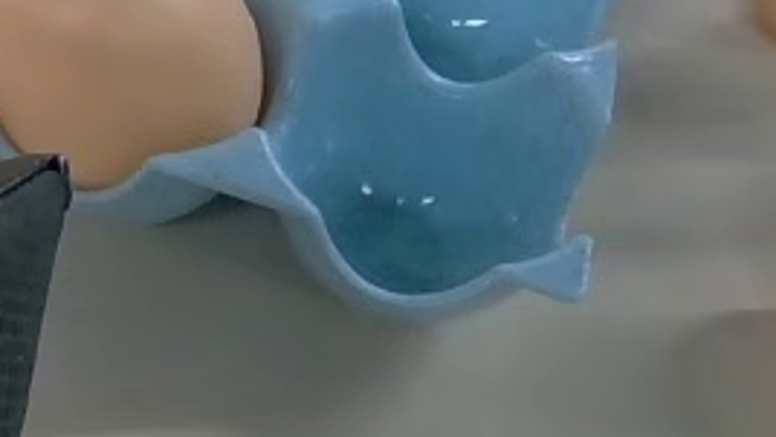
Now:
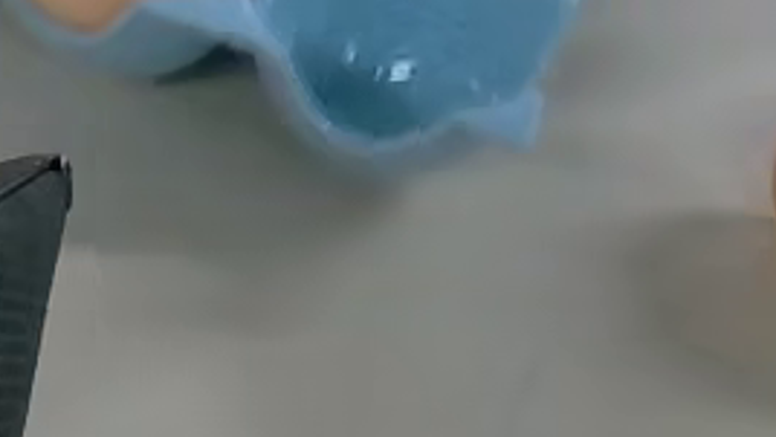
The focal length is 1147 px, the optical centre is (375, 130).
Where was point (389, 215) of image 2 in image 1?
[419, 354]
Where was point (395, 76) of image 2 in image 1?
[418, 209]
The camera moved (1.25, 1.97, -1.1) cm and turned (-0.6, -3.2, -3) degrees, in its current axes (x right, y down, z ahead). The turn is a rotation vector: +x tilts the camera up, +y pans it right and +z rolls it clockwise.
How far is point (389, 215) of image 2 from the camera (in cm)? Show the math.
Same point in image 1: (419, 354)
Lens distortion: small
Without the rotation = (419, 354) rotated by (0.6, 3.2, 3) degrees = (472, 346)
Disparity in y = 346 - 215 = 131 px
Pixels from centre = 346 - 130 = 216 px
Depth = (focal length * move down - pixels from centre * move ahead) / disparity = (1147 * 1.97 - 216 * (-1.1)) / 131 = (2259.59 - (-237.6)) / 131 = 2497.19 / 131 = 19.1 cm
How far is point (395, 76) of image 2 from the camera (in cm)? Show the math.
Same point in image 1: (418, 209)
Lens distortion: small
Without the rotation = (418, 209) rotated by (0.6, 3.2, 3) degrees = (478, 201)
Disparity in y = 201 - 76 = 125 px
Pixels from centre = 201 - 130 = 71 px
Depth = (focal length * move down - pixels from centre * move ahead) / disparity = (1147 * 1.97 - 71 * (-1.1)) / 125 = (2259.59 - (-78.1)) / 125 = 2337.69 / 125 = 18.7 cm
